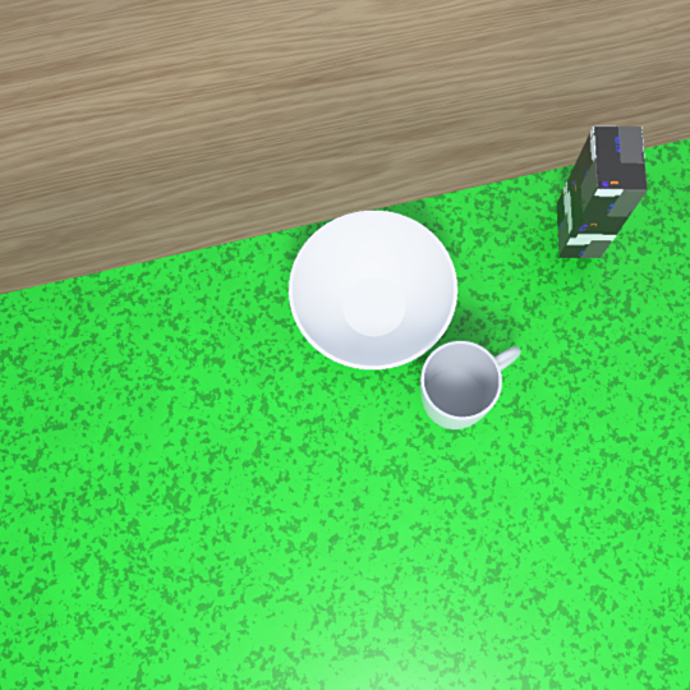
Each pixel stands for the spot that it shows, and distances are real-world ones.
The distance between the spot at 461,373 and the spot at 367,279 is 7 in.
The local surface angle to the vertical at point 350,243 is 39 deg.
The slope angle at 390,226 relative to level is 59 deg.
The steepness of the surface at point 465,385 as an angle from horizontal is 0 deg.
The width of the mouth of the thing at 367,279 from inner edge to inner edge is 8 in.
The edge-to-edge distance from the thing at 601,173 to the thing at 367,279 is 6 in.
